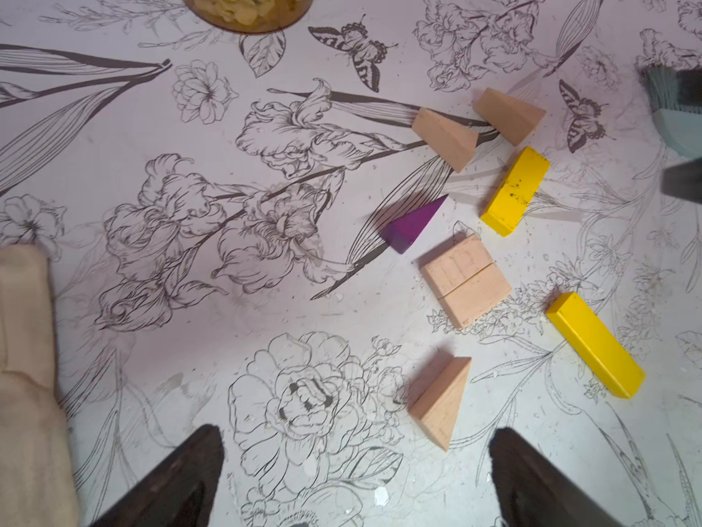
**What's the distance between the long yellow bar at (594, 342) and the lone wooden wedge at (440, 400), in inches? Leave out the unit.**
6.2

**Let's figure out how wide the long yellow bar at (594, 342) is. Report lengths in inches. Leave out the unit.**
1.3

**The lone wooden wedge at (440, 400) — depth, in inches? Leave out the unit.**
8.8

